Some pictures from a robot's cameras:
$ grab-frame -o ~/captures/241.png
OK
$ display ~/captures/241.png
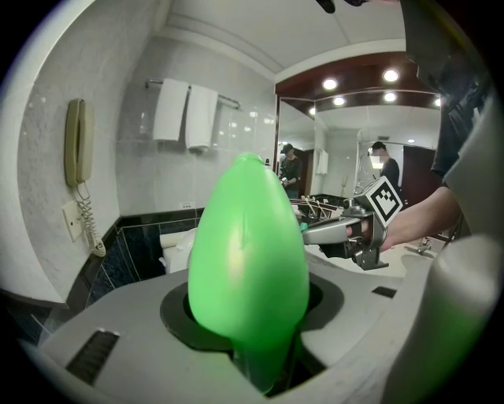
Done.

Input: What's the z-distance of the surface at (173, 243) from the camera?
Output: Roughly 617 mm
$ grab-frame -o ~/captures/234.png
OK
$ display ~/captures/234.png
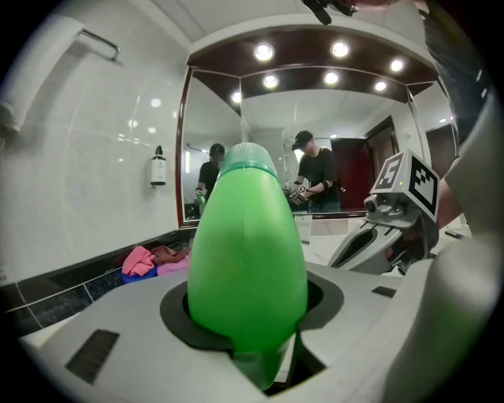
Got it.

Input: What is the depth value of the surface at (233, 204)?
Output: Roughly 68 mm
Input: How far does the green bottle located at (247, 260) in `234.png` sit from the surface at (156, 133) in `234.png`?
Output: Roughly 653 mm
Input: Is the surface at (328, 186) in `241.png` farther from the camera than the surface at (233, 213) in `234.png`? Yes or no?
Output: Yes
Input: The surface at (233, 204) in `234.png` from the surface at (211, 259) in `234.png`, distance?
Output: Roughly 32 mm
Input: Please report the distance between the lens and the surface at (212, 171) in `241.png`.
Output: Roughly 763 mm
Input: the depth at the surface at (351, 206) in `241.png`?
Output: Roughly 188 mm
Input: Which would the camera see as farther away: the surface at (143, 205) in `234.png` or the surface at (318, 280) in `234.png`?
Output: The surface at (143, 205) in `234.png`
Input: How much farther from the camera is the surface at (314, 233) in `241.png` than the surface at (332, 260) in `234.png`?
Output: 37 mm
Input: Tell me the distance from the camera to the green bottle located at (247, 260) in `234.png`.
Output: Roughly 51 mm
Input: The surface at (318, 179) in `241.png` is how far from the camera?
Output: Roughly 1899 mm
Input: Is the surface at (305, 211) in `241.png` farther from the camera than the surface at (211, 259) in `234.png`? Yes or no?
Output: Yes
